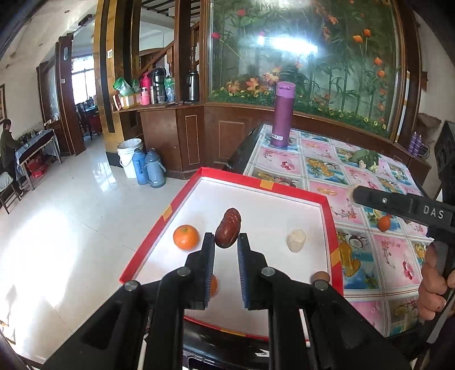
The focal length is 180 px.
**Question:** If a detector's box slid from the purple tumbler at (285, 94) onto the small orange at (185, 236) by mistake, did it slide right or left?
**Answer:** left

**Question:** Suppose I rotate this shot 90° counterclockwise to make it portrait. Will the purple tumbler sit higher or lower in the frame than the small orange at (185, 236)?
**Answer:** higher

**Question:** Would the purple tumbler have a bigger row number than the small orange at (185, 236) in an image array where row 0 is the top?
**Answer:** no

